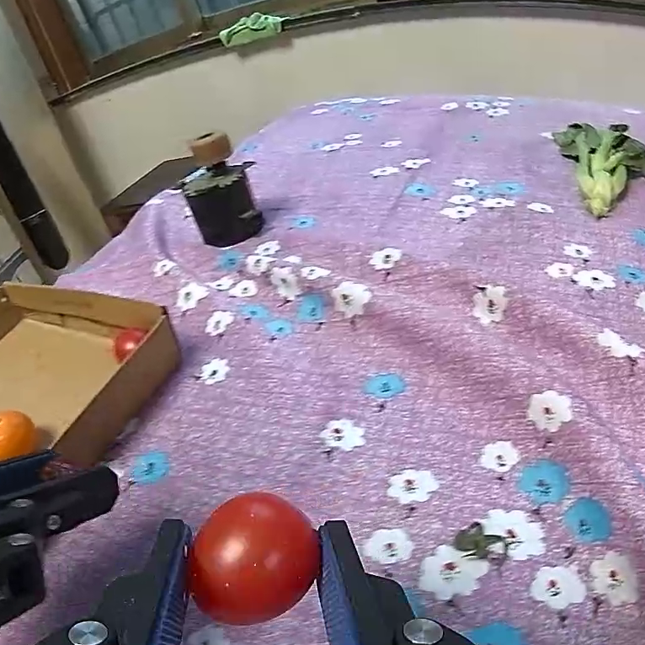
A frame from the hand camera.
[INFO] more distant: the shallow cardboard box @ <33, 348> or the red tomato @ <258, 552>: shallow cardboard box
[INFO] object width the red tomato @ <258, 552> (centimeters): 3
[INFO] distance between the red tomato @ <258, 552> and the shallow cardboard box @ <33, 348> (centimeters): 34
